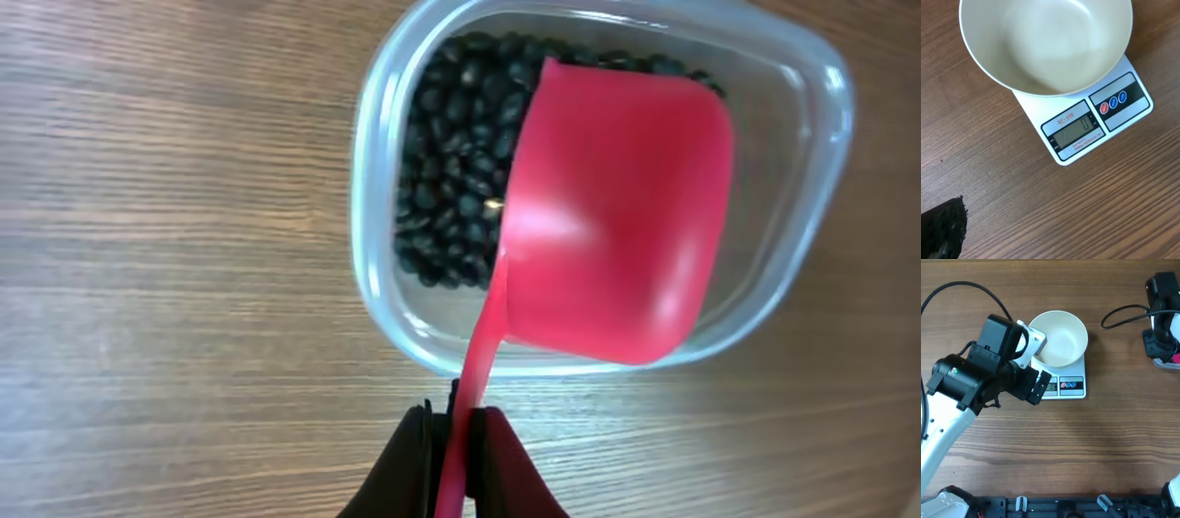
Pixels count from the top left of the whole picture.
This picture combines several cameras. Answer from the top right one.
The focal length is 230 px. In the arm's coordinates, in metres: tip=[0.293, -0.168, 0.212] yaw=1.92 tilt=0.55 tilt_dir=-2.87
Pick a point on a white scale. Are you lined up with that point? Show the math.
White scale: pixel (1097, 116)
Spot straight below the gripper: (1071, 169)
Gap right in the picture ≈ 0.033 m
Gap up in the picture ≈ 0.071 m
Picture right, in the arm's axes = (cos(yaw), sin(yaw)) = (cos(1.92), sin(1.92)) = (-0.342, 0.940)
Picture up, in the arm's axes = (-sin(yaw), cos(yaw)) = (-0.940, -0.342)
Move = gap right · picture right + gap up · picture up = 0.033 · (-0.342, 0.940) + 0.071 · (-0.940, -0.342) = (-0.078, 0.007) m
New position = tip + move = (0.293, -0.168) + (-0.078, 0.007) = (0.215, -0.161) m
Distance to move = √((-0.078)² + 0.007²) = 0.078 m
Lined up (within 0.02 m)? 0.078 ≥ 0.02, so no
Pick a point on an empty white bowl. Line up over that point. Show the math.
Empty white bowl: pixel (1044, 43)
Spot straight below the gripper: (1071, 169)
Gap right in the picture ≈ -0.036 m
Gap up in the picture ≈ 0.162 m
Picture right, in the arm's axes = (cos(yaw), sin(yaw)) = (cos(1.92), sin(1.92)) = (-0.342, 0.940)
Picture up, in the arm's axes = (-sin(yaw), cos(yaw)) = (-0.940, -0.342)
Move = gap right · picture right + gap up · picture up = -0.036 · (-0.342, 0.940) + 0.162 · (-0.940, -0.342) = (-0.140, -0.089) m
New position = tip + move = (0.293, -0.168) + (-0.140, -0.089) = (0.153, -0.257) m
Distance to move = √((-0.140)² + (-0.089)²) = 0.166 m
Lined up already (within 0.02 m)? 0.166 ≥ 0.02, so no
